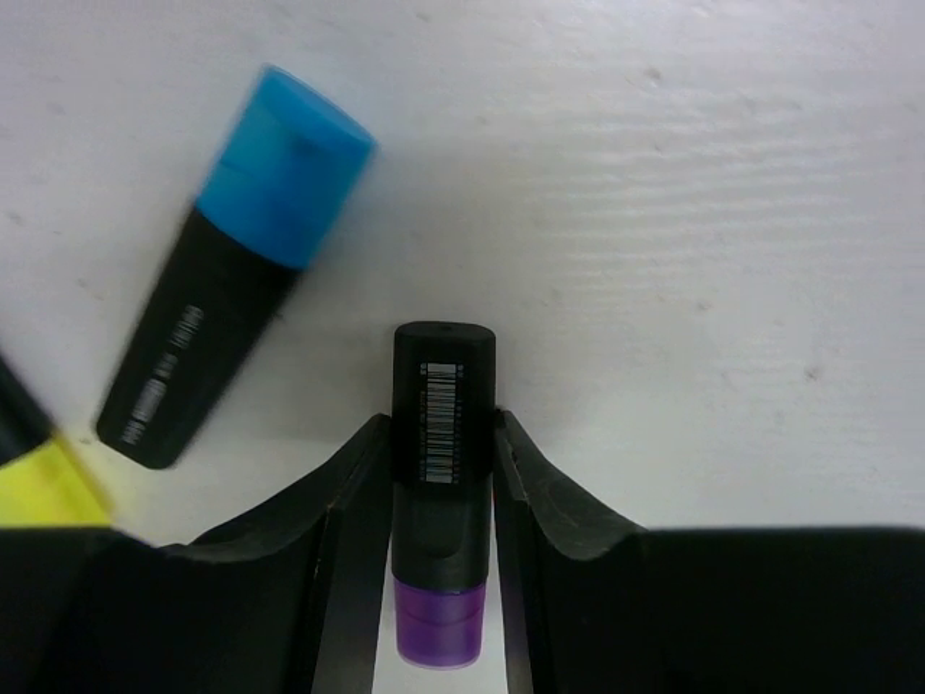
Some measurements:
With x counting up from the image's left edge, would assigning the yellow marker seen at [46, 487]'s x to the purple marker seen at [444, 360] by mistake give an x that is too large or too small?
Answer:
too small
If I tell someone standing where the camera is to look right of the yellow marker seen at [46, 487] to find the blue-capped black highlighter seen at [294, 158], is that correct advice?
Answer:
yes
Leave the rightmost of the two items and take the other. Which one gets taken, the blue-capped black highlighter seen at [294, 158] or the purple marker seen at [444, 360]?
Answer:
the blue-capped black highlighter
